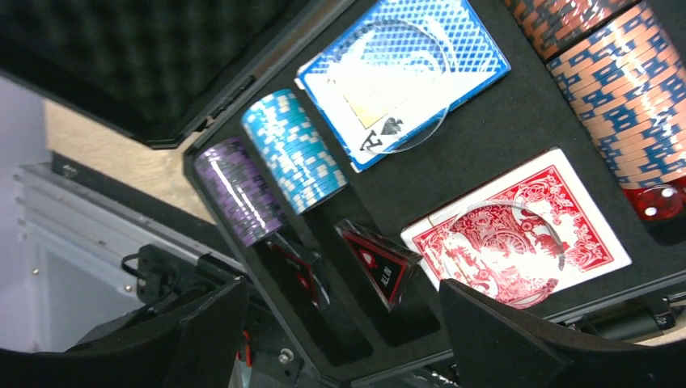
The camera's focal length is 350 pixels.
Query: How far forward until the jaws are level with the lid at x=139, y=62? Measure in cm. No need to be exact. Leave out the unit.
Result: 14
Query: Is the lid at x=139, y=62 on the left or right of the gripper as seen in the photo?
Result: left
